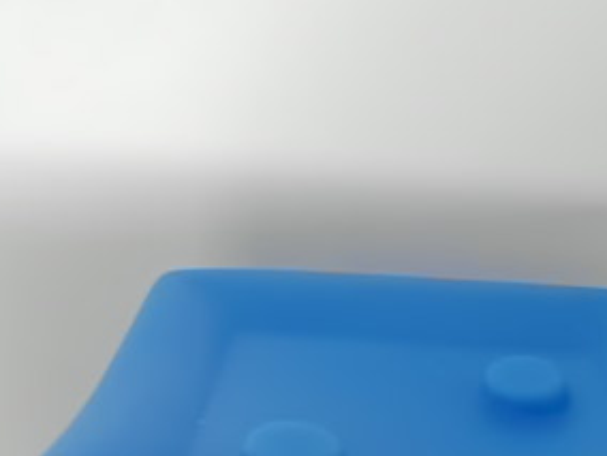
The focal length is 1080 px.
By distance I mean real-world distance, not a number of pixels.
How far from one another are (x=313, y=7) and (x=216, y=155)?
0.019m

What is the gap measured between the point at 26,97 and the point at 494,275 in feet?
0.179

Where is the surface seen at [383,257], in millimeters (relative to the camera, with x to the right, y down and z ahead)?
(9, 3, 122)

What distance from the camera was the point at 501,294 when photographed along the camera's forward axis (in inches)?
4.01

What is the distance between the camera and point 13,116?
0.401ft

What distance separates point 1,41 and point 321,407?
2.27 inches

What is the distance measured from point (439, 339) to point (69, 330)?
4.9cm

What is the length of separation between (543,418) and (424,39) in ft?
0.151

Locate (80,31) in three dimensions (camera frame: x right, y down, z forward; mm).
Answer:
(-23, -21, 119)

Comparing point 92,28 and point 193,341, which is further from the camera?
point 92,28

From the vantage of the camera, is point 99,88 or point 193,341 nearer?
point 193,341

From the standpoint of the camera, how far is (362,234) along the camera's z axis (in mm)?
121

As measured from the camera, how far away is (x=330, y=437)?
80 millimetres

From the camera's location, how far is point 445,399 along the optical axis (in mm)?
89

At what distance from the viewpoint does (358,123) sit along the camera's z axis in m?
0.118

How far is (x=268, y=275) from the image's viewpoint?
4.13 inches

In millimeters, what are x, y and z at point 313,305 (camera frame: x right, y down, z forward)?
(1, 7, 102)

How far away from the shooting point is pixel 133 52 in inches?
4.68

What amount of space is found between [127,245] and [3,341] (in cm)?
1.9

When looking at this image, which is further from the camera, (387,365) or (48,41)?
(48,41)

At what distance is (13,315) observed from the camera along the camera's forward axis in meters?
0.129
